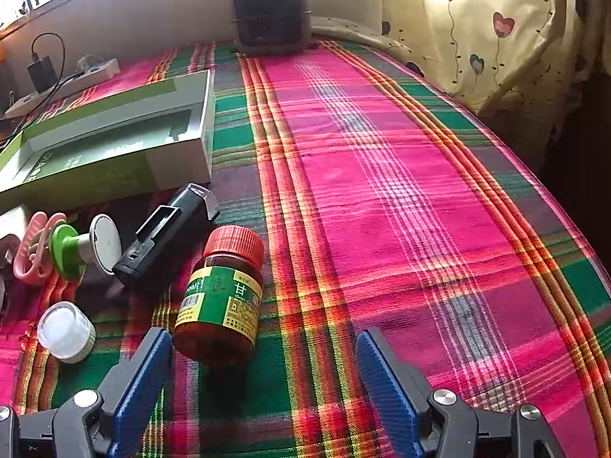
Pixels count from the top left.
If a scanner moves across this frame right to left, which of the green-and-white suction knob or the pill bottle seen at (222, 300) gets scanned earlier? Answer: the pill bottle
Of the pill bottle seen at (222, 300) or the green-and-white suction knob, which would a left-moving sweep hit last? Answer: the green-and-white suction knob
